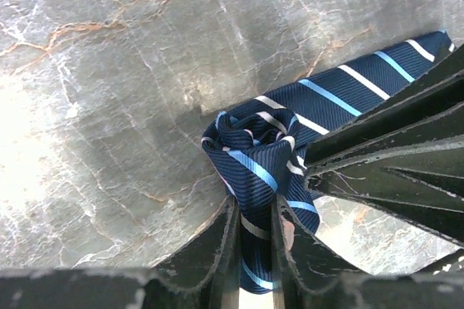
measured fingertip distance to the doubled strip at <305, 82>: 72 mm
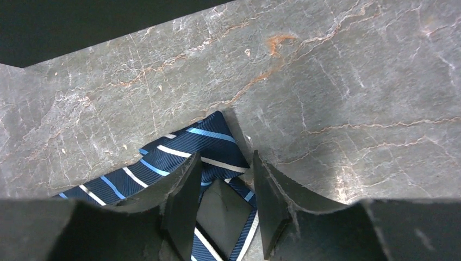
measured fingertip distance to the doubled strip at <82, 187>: 137 mm
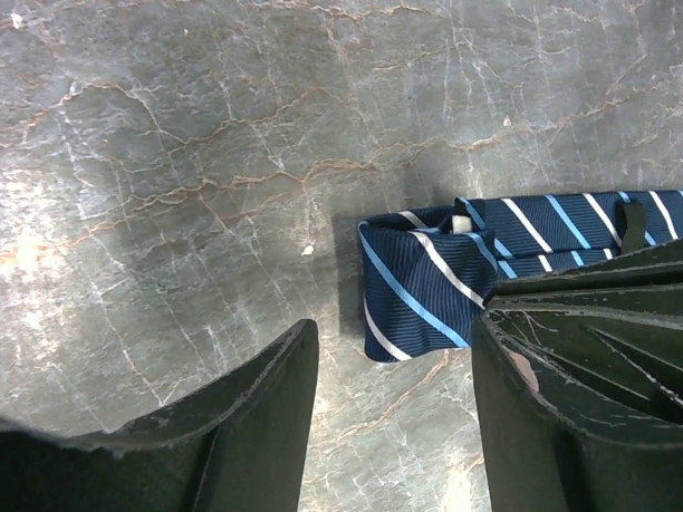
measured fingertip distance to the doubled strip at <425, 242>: 36 mm
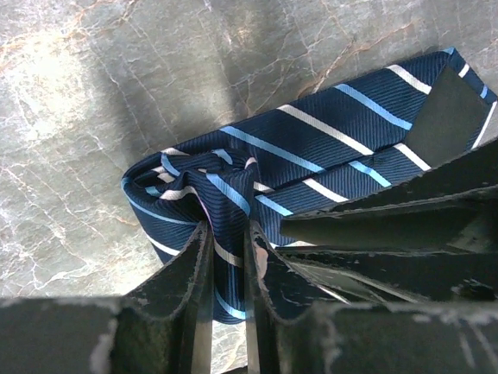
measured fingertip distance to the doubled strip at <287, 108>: 55 mm
